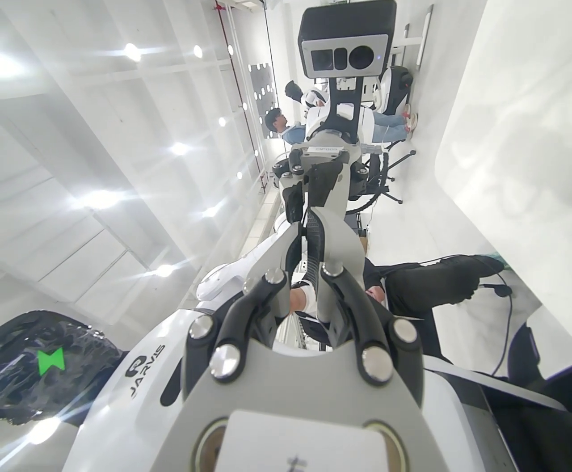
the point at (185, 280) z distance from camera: 14 ft
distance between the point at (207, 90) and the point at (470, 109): 18 ft
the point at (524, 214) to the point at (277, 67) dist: 22 ft
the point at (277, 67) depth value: 17 ft
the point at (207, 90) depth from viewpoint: 15 ft
